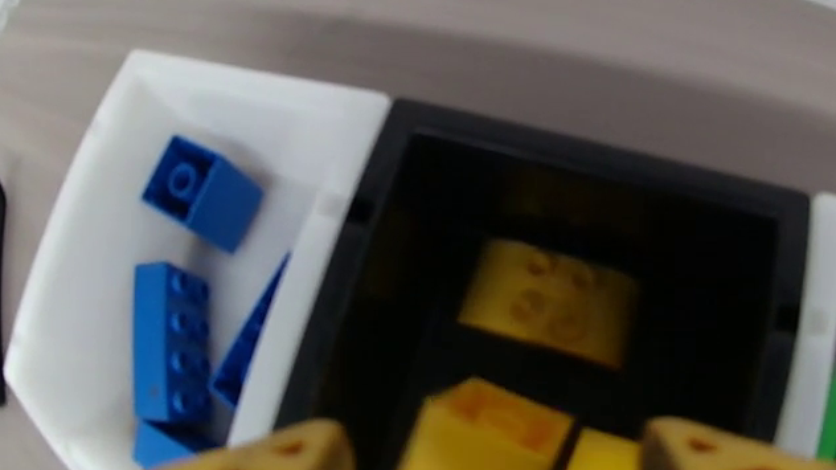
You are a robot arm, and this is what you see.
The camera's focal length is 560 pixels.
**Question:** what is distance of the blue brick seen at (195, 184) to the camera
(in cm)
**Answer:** around 19.4cm

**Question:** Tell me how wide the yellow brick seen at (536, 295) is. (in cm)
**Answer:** around 3.1cm

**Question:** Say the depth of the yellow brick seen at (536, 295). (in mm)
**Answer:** around 183mm

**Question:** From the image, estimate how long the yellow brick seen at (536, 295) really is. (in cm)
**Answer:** around 5.7cm

